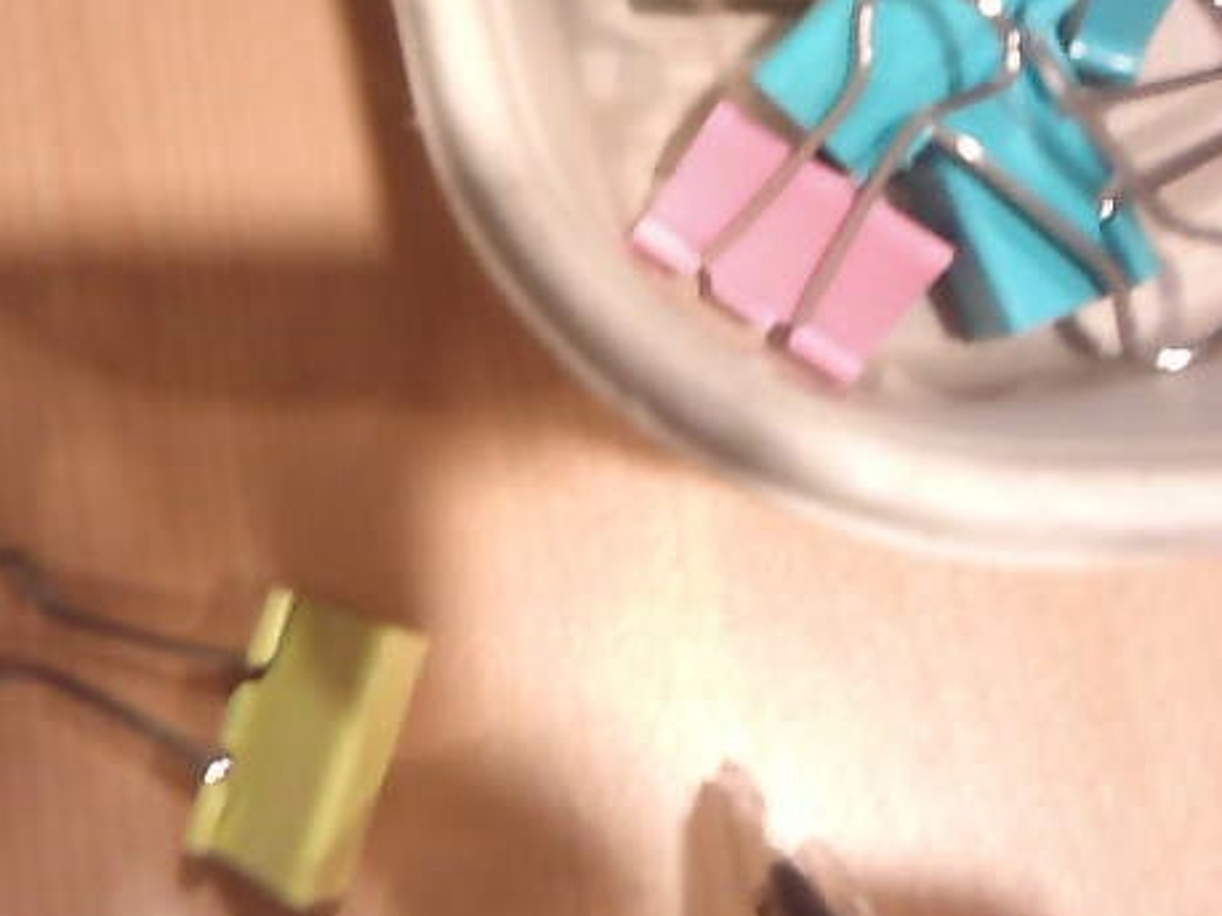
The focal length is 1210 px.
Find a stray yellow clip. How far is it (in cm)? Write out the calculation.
Position in the image: (318, 720)
Opposite edges: (258, 883), (349, 616)
Size in the image = sqrt((349 - 258)^2 + (883 - 616)^2) = 282 px
Physical size ≈ 2.6 cm
Distance from the camera = focal length * physical size / size in the image = 1210 * 2.6 / 282 = 11.2 cm
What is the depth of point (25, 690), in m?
0.126
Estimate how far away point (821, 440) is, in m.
0.073
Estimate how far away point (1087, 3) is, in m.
0.115
